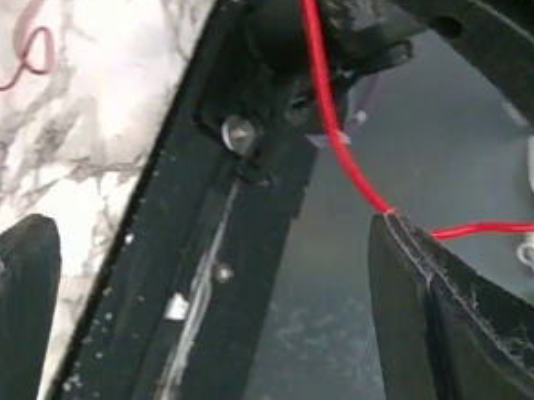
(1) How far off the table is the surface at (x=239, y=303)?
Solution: It's 0.0 centimetres up.
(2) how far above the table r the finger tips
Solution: I'd estimate 28.2 centimetres.
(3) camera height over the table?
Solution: The camera is at 39.2 centimetres.
